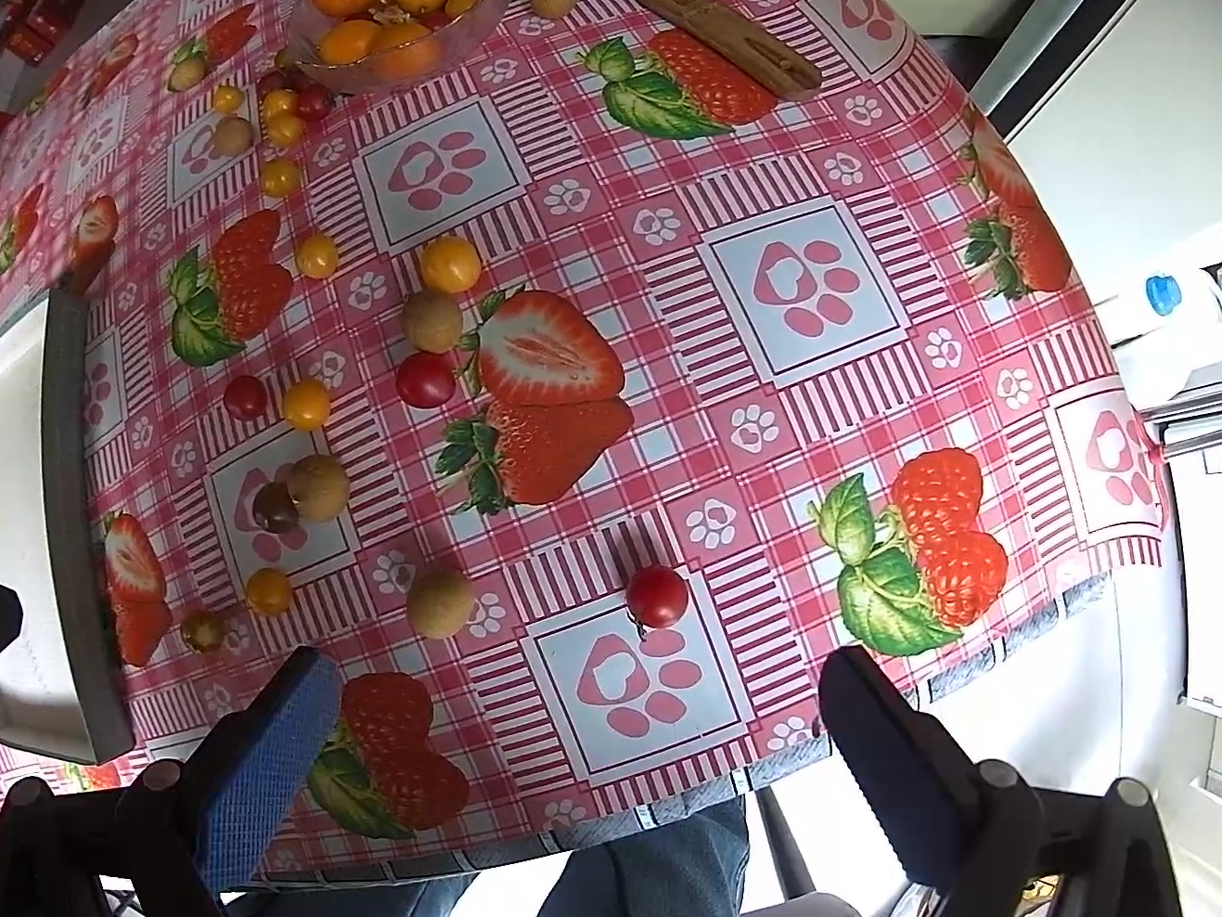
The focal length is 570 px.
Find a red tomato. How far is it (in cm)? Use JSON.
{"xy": [658, 594], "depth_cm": 20.0}
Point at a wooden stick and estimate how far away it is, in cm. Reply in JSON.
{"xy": [682, 5], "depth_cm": 21.6}
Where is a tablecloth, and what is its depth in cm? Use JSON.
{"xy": [778, 164], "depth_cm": 21.8}
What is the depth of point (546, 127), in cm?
22.9
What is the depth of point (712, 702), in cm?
21.2
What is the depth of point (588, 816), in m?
0.208
